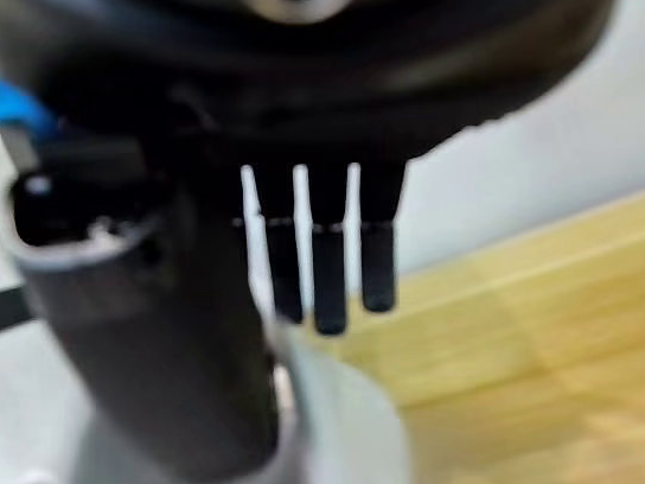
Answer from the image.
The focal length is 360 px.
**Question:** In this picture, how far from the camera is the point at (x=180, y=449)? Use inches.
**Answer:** 3.6 inches

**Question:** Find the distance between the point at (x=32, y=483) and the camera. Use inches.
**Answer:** 6.1 inches

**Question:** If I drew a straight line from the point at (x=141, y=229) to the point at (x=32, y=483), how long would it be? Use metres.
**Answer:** 0.172 metres

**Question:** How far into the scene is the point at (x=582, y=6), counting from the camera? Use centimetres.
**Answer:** 5.0 centimetres

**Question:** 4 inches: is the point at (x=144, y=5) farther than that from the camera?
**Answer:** No

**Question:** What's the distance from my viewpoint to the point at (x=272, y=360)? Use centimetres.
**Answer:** 10.4 centimetres

